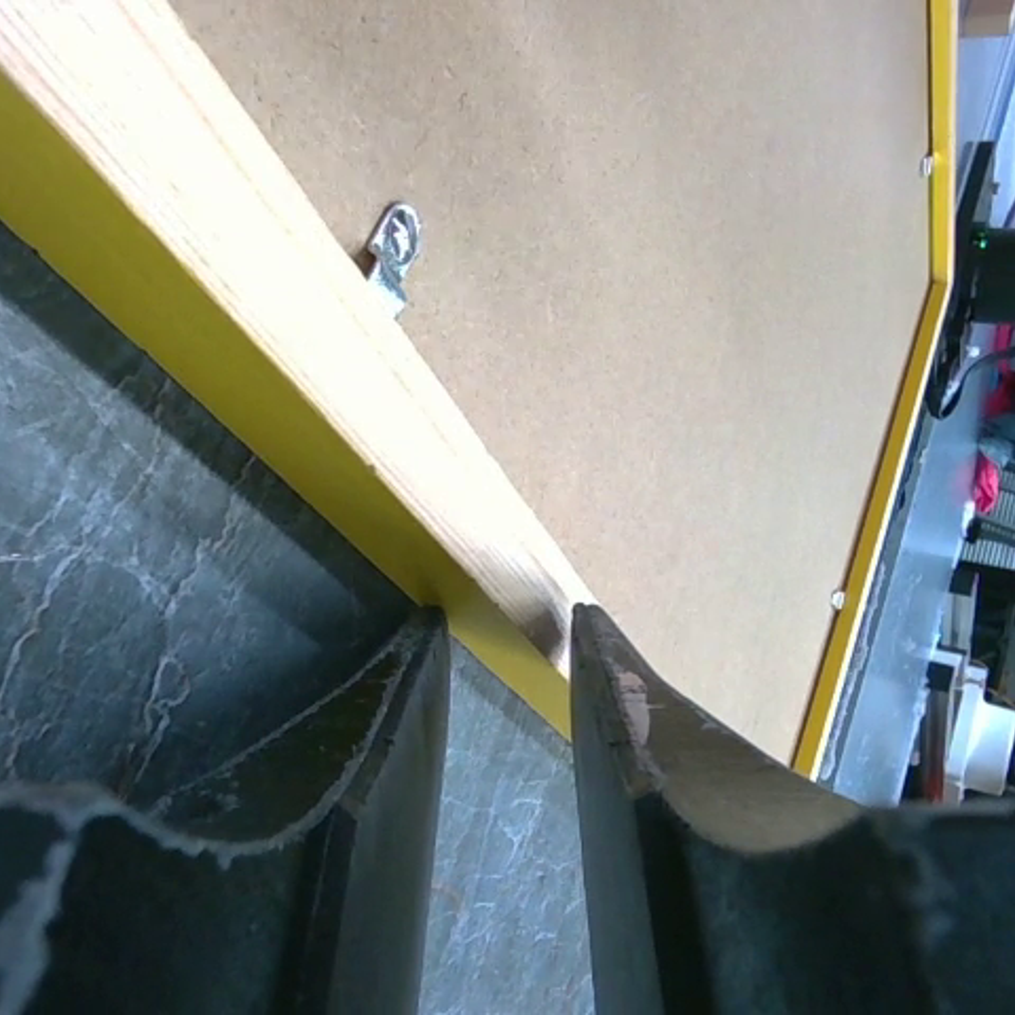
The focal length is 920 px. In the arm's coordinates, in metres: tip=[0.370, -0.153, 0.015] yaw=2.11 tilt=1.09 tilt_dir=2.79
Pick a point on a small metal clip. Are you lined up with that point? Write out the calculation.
Small metal clip: pixel (396, 237)
Spot straight below the gripper: (501, 624)
Error right in the picture ≈ -0.020 m
Error up in the picture ≈ 0.061 m
Picture right, in the arm's axes = (cos(yaw), sin(yaw)) = (cos(2.11), sin(2.11)) = (-0.513, 0.858)
Picture up, in the arm's axes = (-sin(yaw), cos(yaw)) = (-0.858, -0.513)
Move = error right × picture right + error up × picture up = -0.020 × (-0.513, 0.858) + 0.061 × (-0.858, -0.513) = (-0.042, -0.048) m
New position = tip + move = (0.370, -0.153) + (-0.042, -0.048) = (0.328, -0.201) m
Length of the move = √((-0.042)² + (-0.048)²) = 0.064 m
Lined up (within 0.02 m)? 0.064 ≥ 0.02, so no
